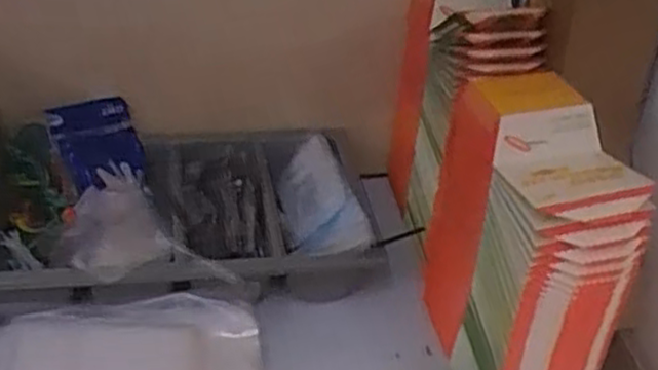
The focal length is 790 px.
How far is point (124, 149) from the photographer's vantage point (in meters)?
1.094

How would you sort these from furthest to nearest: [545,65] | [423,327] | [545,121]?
[423,327], [545,65], [545,121]

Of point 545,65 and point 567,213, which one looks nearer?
point 567,213

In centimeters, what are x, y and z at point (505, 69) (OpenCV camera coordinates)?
(19.4, -12.7, 87.6)

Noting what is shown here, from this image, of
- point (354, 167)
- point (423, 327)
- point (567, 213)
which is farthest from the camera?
point (354, 167)

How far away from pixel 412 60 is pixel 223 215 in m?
0.323

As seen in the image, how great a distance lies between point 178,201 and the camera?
1.031 m

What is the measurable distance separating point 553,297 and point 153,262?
0.462 meters

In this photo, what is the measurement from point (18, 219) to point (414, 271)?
1.701 ft

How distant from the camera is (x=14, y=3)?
41.30 inches

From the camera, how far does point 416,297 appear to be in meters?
0.978

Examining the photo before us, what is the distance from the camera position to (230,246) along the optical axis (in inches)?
37.06

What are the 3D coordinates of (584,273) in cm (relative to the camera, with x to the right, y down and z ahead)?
(22.0, 7.7, 68.4)

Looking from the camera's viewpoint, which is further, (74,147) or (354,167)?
(354,167)

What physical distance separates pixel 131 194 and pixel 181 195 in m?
0.064

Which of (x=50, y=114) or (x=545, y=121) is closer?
(x=545, y=121)

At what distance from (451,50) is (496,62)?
0.050 m

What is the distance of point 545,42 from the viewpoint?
860 millimetres

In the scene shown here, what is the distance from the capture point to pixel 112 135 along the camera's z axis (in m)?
1.078

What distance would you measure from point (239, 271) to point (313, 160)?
198mm

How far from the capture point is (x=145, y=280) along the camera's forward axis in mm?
915

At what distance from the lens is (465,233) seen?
0.922 meters

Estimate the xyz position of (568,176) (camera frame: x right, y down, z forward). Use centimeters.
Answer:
(20.9, -0.7, 69.6)
